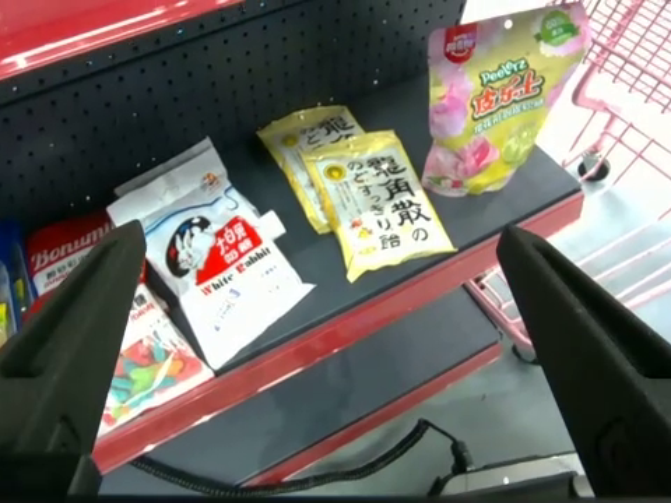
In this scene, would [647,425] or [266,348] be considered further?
[266,348]

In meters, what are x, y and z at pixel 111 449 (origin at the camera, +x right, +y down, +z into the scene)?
(-0.220, 0.194, 0.427)

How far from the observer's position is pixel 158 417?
1.444 feet

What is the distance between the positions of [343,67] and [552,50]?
0.255 m

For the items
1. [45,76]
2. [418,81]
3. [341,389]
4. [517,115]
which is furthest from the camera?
[341,389]

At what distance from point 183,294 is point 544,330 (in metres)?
0.415

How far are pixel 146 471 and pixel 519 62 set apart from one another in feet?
2.641

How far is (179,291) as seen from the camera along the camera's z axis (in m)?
0.473

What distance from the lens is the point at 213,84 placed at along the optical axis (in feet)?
1.779

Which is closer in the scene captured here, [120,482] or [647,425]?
[647,425]

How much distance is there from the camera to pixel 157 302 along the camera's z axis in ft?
1.579

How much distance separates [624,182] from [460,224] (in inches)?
35.45

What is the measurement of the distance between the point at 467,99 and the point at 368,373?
21.78 inches

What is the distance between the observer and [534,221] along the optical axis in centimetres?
60.2

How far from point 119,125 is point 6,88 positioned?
11.6cm

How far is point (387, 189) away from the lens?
56.6 centimetres

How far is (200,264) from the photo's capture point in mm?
478

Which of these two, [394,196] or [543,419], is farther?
[543,419]

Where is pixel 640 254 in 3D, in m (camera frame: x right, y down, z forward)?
(0.692, 0.009, 1.120)

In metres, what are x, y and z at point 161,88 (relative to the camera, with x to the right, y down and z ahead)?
(-0.198, -0.185, 0.510)

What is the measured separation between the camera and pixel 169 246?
18.91 inches

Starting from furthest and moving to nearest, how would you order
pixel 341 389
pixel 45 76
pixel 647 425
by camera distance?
pixel 341 389
pixel 45 76
pixel 647 425

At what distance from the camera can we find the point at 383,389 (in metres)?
0.871
